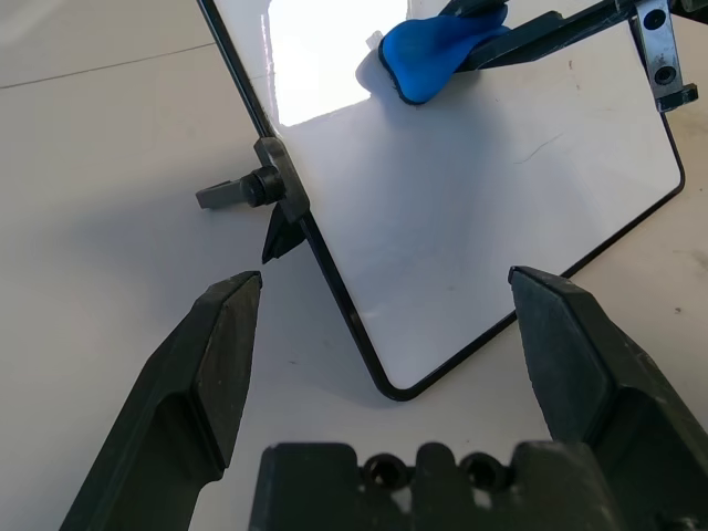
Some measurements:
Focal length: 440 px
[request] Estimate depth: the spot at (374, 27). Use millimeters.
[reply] About 100 millimeters.
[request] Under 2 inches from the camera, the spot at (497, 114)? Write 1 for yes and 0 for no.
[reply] 0
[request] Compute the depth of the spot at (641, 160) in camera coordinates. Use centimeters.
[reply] It's roughly 15.8 centimeters from the lens.
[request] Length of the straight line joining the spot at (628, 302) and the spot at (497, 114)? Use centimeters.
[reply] Looks like 8.2 centimeters.
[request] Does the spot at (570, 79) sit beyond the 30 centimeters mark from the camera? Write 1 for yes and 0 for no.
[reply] 0
